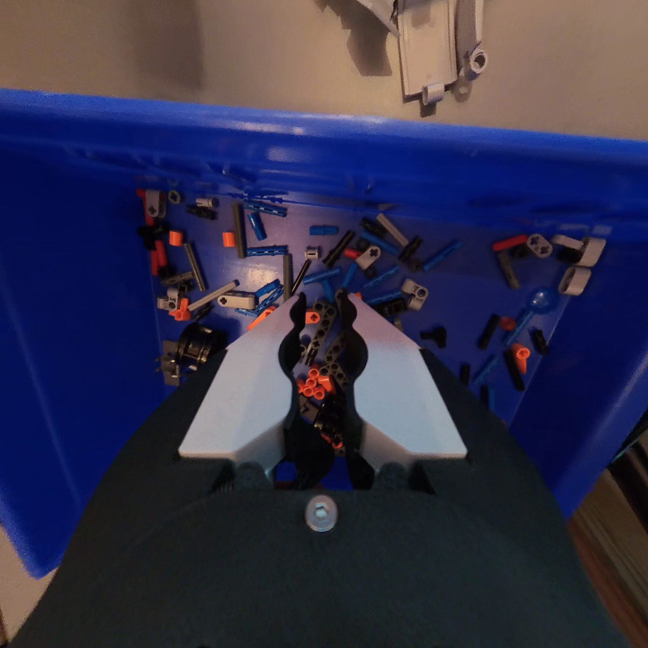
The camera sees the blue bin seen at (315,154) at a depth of 7.0 cm.
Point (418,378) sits 8.2 cm from the camera.
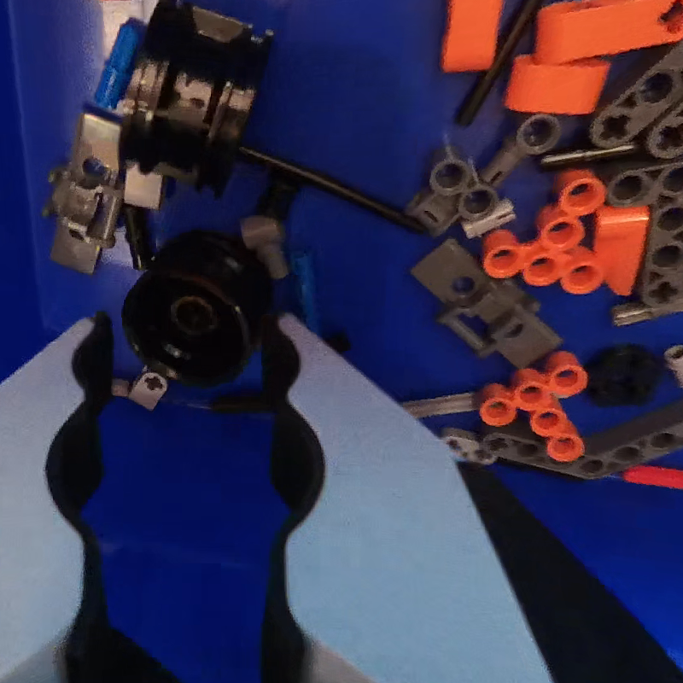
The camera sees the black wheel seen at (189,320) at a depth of 15.5 cm.
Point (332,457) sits 9.5 cm from the camera.
